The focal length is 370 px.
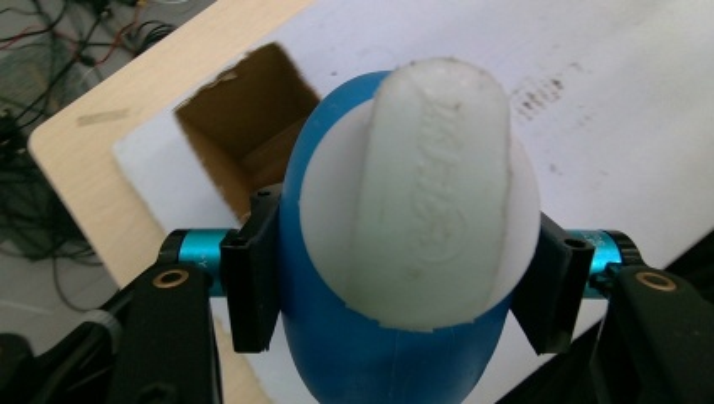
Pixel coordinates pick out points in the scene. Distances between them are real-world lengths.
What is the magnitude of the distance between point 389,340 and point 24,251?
4.702ft

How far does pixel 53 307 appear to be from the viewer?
1079 mm

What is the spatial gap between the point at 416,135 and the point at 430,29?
0.442m

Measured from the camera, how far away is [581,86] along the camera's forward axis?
0.435 m

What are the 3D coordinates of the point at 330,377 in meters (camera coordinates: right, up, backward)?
(-0.006, -0.042, -0.086)

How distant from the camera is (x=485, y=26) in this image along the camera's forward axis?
446 millimetres

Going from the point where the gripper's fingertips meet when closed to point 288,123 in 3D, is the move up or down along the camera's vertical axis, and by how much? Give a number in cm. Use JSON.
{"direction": "up", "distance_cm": 9.5}

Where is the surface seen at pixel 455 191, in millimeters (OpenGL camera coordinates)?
(16, 2, -61)

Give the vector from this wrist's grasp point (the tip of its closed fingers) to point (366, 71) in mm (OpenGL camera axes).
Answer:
(1, 160, -331)

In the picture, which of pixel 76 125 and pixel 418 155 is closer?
pixel 418 155

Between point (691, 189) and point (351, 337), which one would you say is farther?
point (691, 189)

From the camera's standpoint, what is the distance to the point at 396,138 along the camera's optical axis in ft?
0.202

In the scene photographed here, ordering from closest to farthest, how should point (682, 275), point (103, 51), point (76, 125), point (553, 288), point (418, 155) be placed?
point (418, 155), point (553, 288), point (682, 275), point (76, 125), point (103, 51)

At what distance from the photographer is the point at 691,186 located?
1.379 ft

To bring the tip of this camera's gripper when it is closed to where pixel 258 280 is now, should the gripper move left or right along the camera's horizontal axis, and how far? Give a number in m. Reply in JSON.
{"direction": "left", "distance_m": 0.031}

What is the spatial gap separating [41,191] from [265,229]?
1.381 metres

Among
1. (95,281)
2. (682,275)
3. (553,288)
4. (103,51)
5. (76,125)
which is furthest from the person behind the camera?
(103,51)

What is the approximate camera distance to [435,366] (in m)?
0.082

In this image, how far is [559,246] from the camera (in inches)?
3.12

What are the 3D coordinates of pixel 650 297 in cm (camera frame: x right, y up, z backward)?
(5.2, -1.7, -6.4)

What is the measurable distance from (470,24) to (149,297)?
0.482m

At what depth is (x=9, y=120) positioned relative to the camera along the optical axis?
112.9cm

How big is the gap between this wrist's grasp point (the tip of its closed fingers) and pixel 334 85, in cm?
36.2

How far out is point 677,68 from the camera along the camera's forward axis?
1.427 feet

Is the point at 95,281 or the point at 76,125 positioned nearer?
the point at 76,125

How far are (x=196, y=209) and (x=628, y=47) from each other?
556mm

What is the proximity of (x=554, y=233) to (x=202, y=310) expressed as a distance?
2.97 inches
